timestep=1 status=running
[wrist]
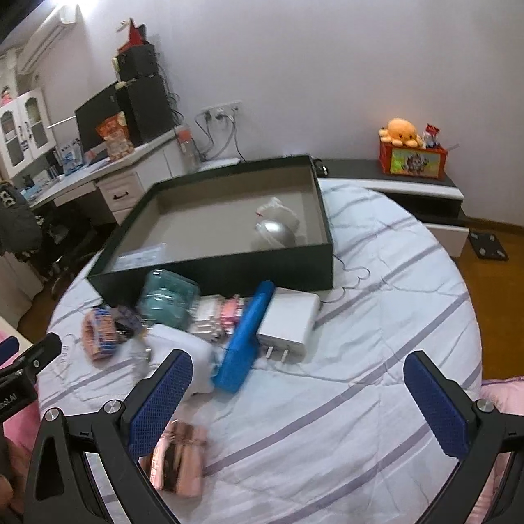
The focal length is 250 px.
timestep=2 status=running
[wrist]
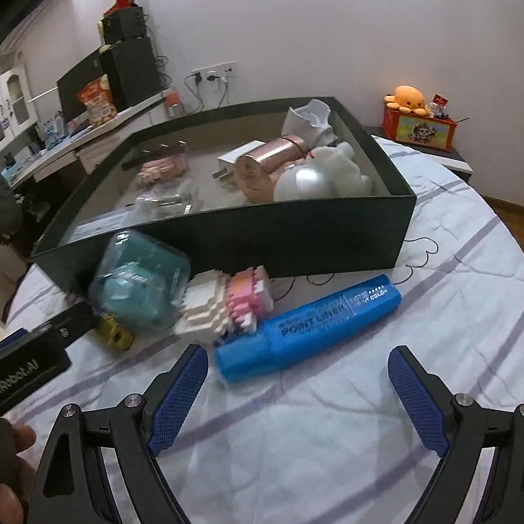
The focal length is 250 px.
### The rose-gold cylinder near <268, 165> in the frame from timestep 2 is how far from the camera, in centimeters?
16.9

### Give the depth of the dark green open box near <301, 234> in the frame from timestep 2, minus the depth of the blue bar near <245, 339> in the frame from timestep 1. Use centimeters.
-6.6

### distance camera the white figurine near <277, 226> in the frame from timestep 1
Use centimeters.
25.0

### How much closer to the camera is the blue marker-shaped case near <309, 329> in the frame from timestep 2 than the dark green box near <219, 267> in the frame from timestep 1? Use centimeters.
9.7

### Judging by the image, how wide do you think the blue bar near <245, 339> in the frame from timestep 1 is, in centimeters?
2.2

